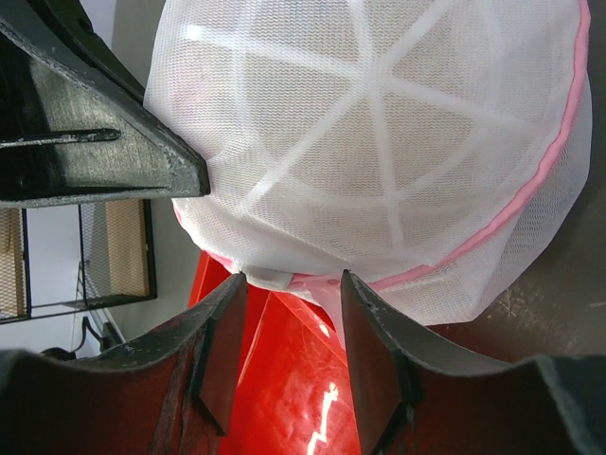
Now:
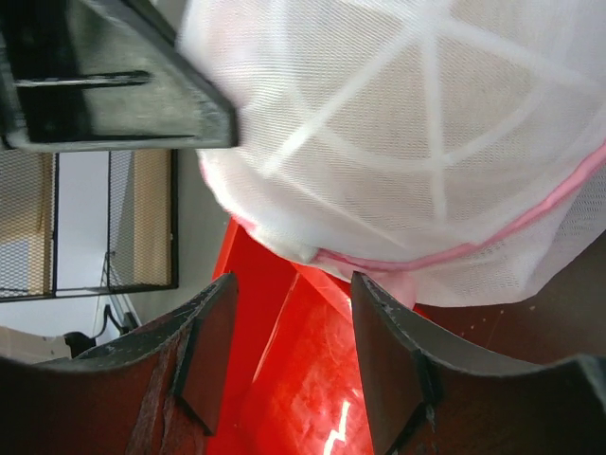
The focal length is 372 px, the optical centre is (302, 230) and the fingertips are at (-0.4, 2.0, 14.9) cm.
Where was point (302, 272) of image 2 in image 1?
[276, 295]
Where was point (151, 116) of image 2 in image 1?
[122, 169]
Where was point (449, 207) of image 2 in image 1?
[405, 234]
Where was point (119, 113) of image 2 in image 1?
[91, 166]
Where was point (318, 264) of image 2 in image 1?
[290, 289]
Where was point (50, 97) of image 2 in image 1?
[21, 154]
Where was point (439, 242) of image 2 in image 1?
[399, 265]
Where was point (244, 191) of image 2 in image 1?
[218, 232]
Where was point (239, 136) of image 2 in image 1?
[209, 184]
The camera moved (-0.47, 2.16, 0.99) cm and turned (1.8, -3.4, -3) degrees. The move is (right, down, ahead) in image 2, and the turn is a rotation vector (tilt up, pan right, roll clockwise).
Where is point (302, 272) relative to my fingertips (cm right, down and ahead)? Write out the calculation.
Match in image 1: (276, 295)
Lens distortion: small
Corrected for the turn = (276, 295) rotated by (-1.8, 3.4, 3) degrees = (294, 306)
Disparity in y = 306 - 272 = 34 px
Pixels from centre = 306 - 230 = 76 px
Depth = (focal length * move down - pixels from centre * move ahead) / disparity = (372 * 2.16 - 76 * 0.99) / 34 = (803.52 - 75.24) / 34 = 728.28 / 34 = 21.4 cm
Right of the camera = (x - centre x) * depth / focal length = (302 - 302) * 21.4 / 372 = 0.0 cm
Down from the camera = (y - centre y) * depth / focal length = (272 - 230) * 21.4 / 372 = 2.4 cm
Offset = (right, down, depth) - fingertips = (0.0, 2.4, 21.4) - (-0.4, 2.0, 14.9) = (0.4, 0.4, 6.5) cm
Between the fingers? no
